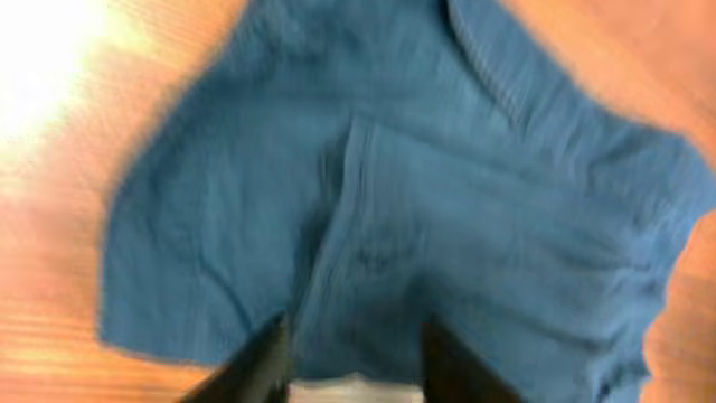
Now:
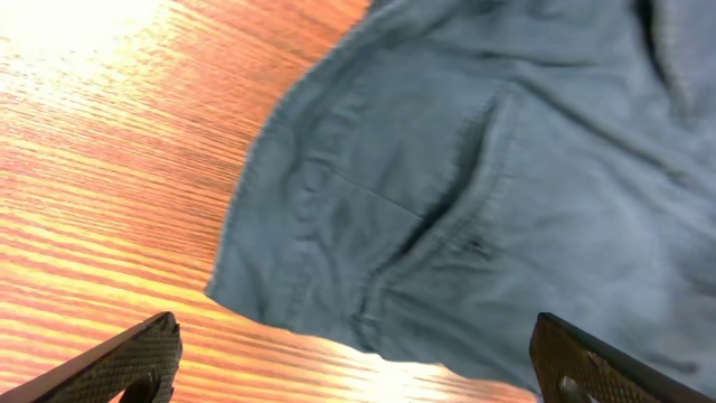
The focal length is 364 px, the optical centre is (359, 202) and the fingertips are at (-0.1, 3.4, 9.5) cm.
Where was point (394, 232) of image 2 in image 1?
[282, 263]
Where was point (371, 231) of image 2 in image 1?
[261, 264]
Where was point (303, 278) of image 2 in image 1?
[194, 303]
